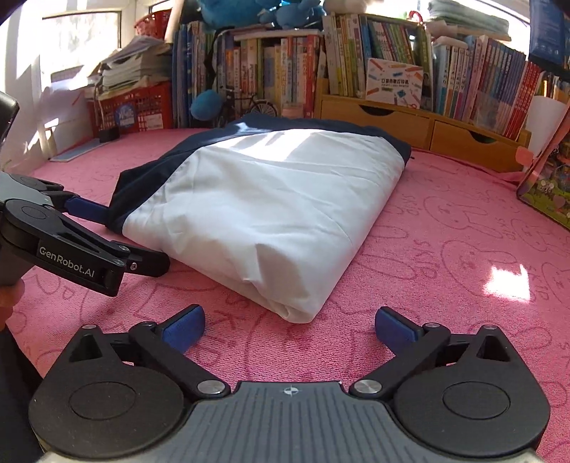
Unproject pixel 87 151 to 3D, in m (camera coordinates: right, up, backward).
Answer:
(-0.542, 0.251, -0.522)

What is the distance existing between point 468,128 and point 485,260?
0.388m

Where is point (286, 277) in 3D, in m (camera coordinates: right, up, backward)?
(-0.002, -0.017, -0.144)

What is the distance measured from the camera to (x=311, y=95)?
1.659 ft

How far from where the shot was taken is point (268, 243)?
0.145 metres

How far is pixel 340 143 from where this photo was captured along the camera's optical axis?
270 mm

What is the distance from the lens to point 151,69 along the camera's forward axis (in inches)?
19.39

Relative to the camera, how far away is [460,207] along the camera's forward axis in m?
0.293

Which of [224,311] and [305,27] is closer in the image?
[224,311]

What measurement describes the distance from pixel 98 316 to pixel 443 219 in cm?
33.7

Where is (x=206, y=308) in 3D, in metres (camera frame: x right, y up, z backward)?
(-0.054, -0.040, -0.161)

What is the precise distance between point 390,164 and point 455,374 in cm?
27.2

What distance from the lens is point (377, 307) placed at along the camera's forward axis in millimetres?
165

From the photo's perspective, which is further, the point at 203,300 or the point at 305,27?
the point at 305,27

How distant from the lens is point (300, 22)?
1.461 ft

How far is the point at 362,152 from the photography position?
0.268 m

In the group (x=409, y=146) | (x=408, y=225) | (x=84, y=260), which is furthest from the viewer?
(x=409, y=146)

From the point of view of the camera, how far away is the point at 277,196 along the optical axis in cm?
18.9

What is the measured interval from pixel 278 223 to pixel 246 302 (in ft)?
0.177

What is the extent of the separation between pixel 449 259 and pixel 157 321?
234 millimetres

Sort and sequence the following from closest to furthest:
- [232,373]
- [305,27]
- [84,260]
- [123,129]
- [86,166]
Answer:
[84,260]
[232,373]
[86,166]
[305,27]
[123,129]

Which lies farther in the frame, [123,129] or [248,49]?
[123,129]

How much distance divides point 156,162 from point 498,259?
36.0 cm
